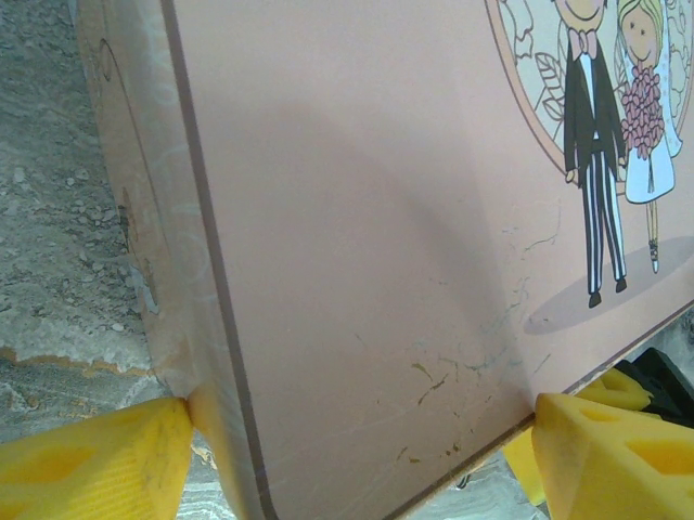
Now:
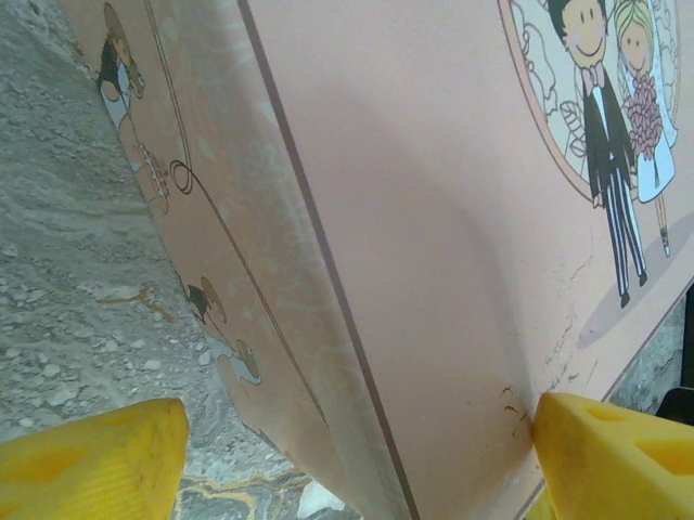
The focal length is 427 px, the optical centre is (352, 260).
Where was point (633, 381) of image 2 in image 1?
hidden
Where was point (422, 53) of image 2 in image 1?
out of view
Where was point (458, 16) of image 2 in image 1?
out of view
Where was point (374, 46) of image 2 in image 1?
out of view
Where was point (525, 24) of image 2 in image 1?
out of view
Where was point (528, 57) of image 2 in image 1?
out of view
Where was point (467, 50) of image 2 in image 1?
out of view
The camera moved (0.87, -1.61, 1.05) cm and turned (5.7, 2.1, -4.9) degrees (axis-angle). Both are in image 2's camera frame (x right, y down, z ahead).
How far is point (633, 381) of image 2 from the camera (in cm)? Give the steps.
In image 1: hidden, so can't triangulate
Depth by eye ≈ 33.7 cm
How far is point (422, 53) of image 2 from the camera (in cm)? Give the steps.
In image 1: out of view, so can't triangulate
Depth by eye ≈ 7.4 cm
